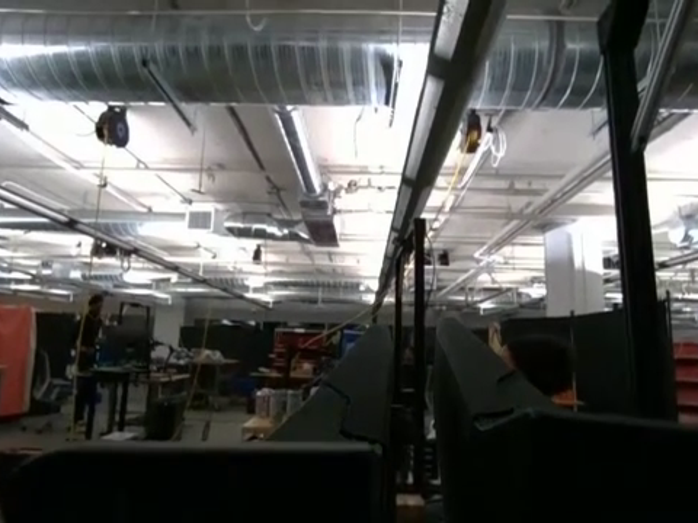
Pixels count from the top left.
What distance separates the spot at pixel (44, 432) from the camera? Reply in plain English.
Looks like 16.7 ft.

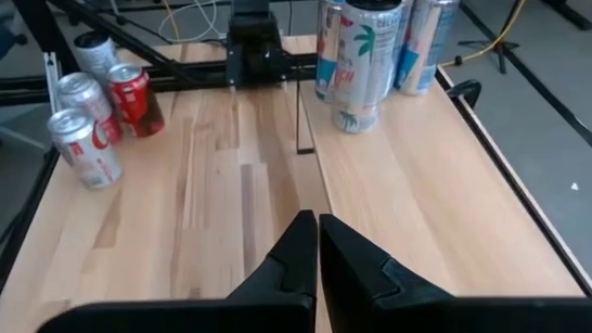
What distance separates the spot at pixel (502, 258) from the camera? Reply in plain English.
Looks like 1.1 ft.

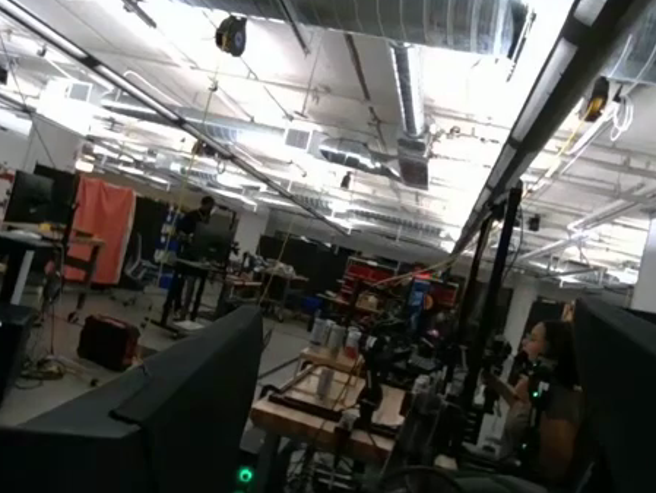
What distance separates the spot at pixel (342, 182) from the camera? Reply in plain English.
Looks like 18.8 ft.

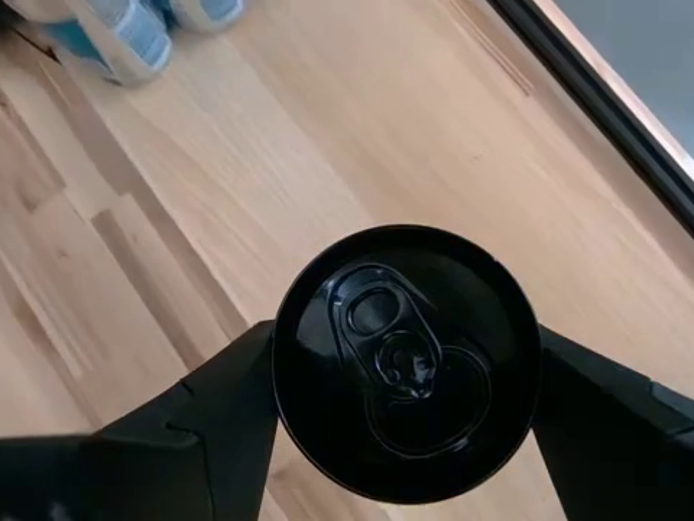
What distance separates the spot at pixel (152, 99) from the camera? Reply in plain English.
Looks like 0.9 ft.

